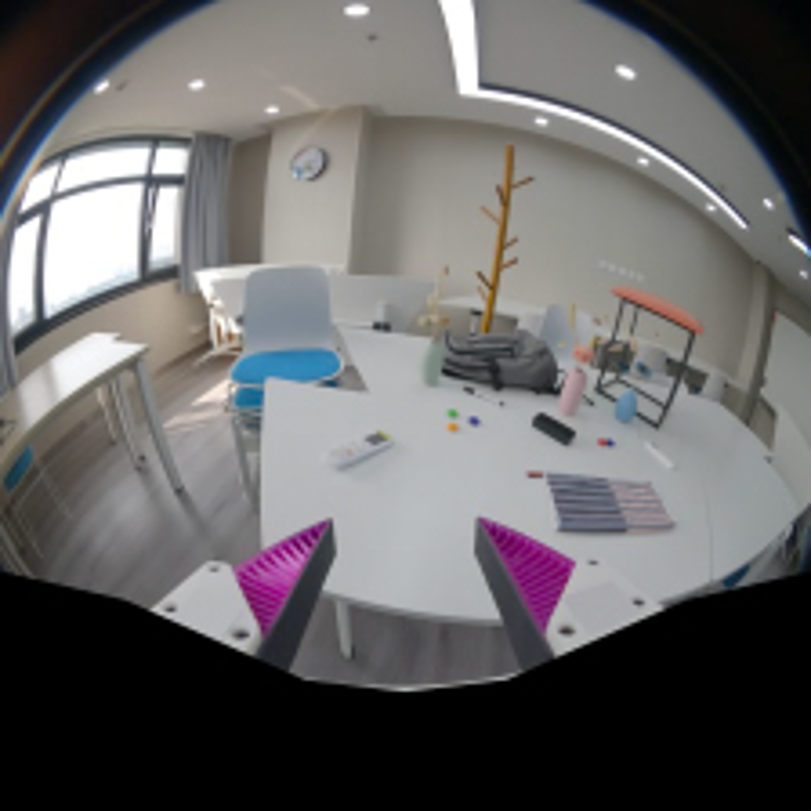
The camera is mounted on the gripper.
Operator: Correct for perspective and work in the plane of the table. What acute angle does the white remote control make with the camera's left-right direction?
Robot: ~42 deg
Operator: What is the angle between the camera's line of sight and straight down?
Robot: ~61 deg
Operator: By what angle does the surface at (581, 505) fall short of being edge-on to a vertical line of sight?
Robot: ~89 deg
